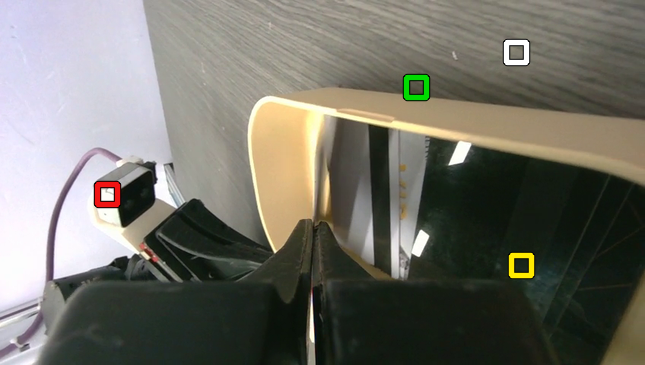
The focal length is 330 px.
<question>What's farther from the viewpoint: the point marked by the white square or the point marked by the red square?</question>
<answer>the point marked by the red square</answer>
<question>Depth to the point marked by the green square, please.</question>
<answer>~134 mm</answer>
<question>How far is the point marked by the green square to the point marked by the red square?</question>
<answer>~240 mm</answer>
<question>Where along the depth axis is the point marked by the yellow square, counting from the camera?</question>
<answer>~112 mm</answer>
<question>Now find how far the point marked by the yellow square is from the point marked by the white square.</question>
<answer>~70 mm</answer>
